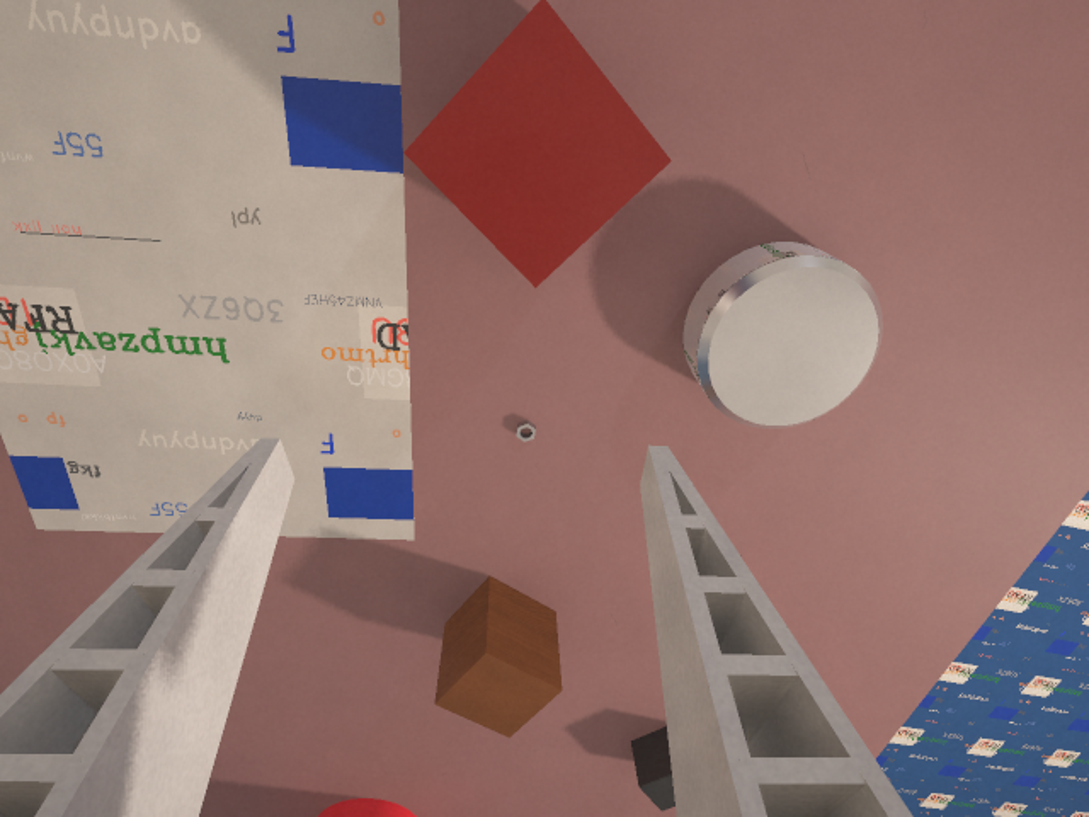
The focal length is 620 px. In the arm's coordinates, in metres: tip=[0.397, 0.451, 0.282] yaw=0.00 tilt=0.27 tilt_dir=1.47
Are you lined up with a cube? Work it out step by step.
Cube: at (654, 768)
Spot straight below the gripper: (496, 226)
Error right in the image: about 0.108 m
Error up in the image: about -0.362 m
Image right, in the arm's axes = (cos(yaw), sin(yaw)) = (cos(0.00), sin(0.00)) = (1.000, 0.000)
Image up, in the arm's axes = (-sin(yaw), cos(yaw)) = (0.000, 1.000)
Move = error right * image right + error up * image up = 0.108 * (1.000, 0.000) + (-0.362) * (0.000, 1.000) = (0.108, -0.362) m
Target = tip + move = (0.397, 0.451) + (0.108, -0.362) = (0.505, 0.089) m
Distance to move = sqrt(0.108^2 + (-0.362)^2) = 0.378 m
Lined up (within 0.02 m)? 0.378 >= 0.02, so no
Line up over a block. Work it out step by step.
Block: at (538, 147)
Spot straight below the gripper: (496, 226)
Error right in the image: about 0.016 m
Error up in the image: about 0.040 m
Image right, in the arm's axes = (cos(yaw), sin(yaw)) = (cos(0.00), sin(0.00)) = (1.000, 0.000)
Image up, in the arm's axes = (-sin(yaw), cos(yaw)) = (0.000, 1.000)
Move = error right * image right + error up * image up = 0.016 * (1.000, 0.000) + 0.040 * (0.000, 1.000) = (0.016, 0.040) m
Target = tip + move = (0.397, 0.451) + (0.016, 0.040) = (0.413, 0.491) m
Distance to move = sqrt(0.016^2 + 0.040^2) = 0.043 m
Lined up before moving (within 0.02 m)? 0.043 >= 0.02, so no
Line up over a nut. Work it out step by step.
Nut: at (530, 434)
Spot straight below the gripper: (496, 226)
Error right in the image: about 0.017 m
Error up in the image: about -0.108 m
Image right, in the arm's axes = (cos(yaw), sin(yaw)) = (cos(0.00), sin(0.00)) = (1.000, 0.000)
Image up, in the arm's axes = (-sin(yaw), cos(yaw)) = (0.000, 1.000)
Move = error right * image right + error up * image up = 0.017 * (1.000, 0.000) + (-0.108) * (0.000, 1.000) = (0.017, -0.108) m
Target = tip + move = (0.397, 0.451) + (0.017, -0.108) = (0.414, 0.343) m
Distance to move = sqrt(0.017^2 + (-0.108)^2) = 0.109 m
Lined up before moving (within 0.02 m)? 0.109 >= 0.02, so no
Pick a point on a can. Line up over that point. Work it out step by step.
Can: at (781, 334)
Spot straight below the gripper: (496, 226)
Error right in the image: about 0.128 m
Error up in the image: about -0.037 m
Image right, in the arm's axes = (cos(yaw), sin(yaw)) = (cos(0.00), sin(0.00)) = (1.000, 0.000)
Image up, in the arm's axes = (-sin(yaw), cos(yaw)) = (0.000, 1.000)
Move = error right * image right + error up * image up = 0.128 * (1.000, 0.000) + (-0.037) * (0.000, 1.000) = (0.128, -0.037) m
Target = tip + move = (0.397, 0.451) + (0.128, -0.037) = (0.525, 0.414) m
Distance to move = sqrt(0.128^2 + (-0.037)^2) = 0.133 m
Lined up before moving (within 0.02 m)? 0.133 >= 0.02, so no
